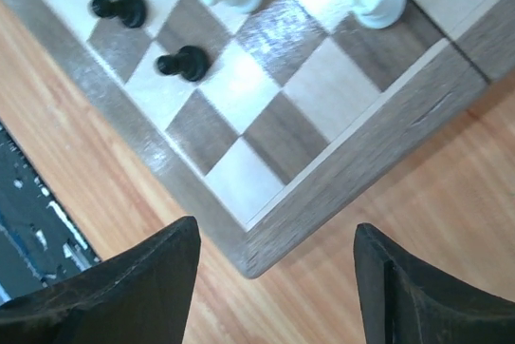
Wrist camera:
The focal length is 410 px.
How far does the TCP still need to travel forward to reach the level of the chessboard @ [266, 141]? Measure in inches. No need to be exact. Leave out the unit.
2
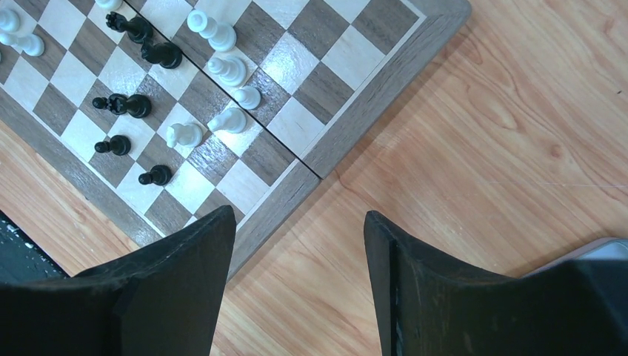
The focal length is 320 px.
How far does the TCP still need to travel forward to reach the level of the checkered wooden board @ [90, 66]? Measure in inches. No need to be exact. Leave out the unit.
5
